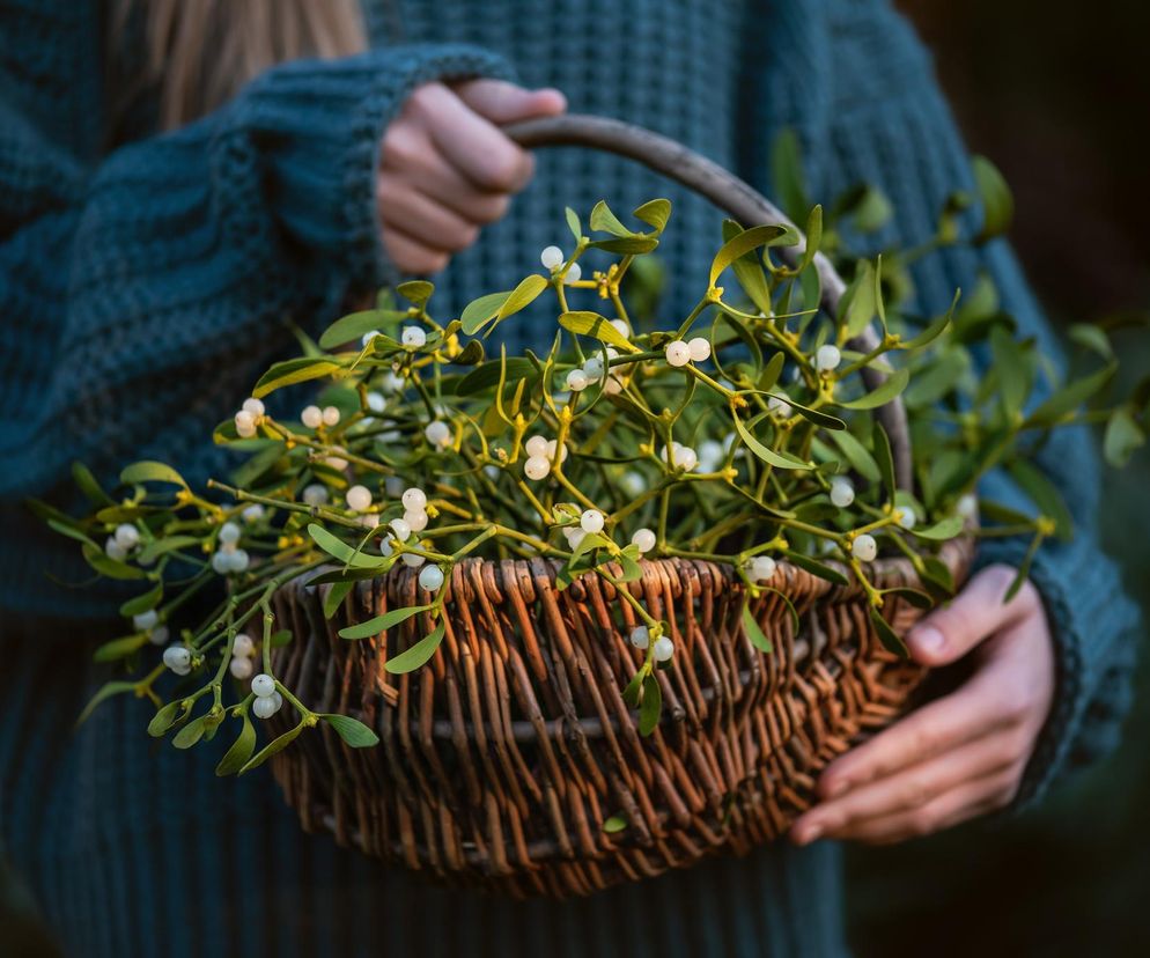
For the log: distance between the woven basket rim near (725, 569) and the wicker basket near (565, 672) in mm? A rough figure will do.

Approximately 79mm.

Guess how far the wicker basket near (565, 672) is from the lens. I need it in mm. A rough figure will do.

724mm.

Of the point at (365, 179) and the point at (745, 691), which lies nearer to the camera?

Should be the point at (745, 691).

